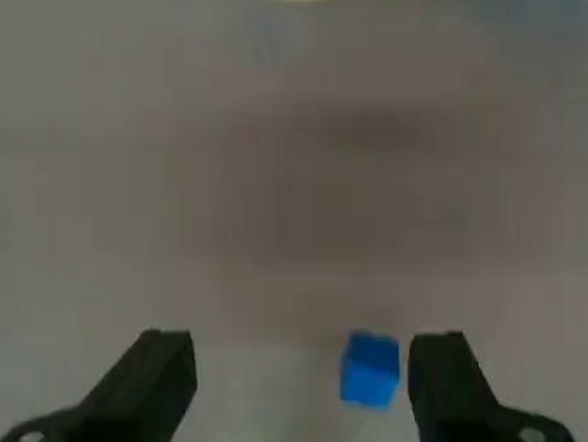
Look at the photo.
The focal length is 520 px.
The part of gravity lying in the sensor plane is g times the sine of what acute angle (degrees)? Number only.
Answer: 32
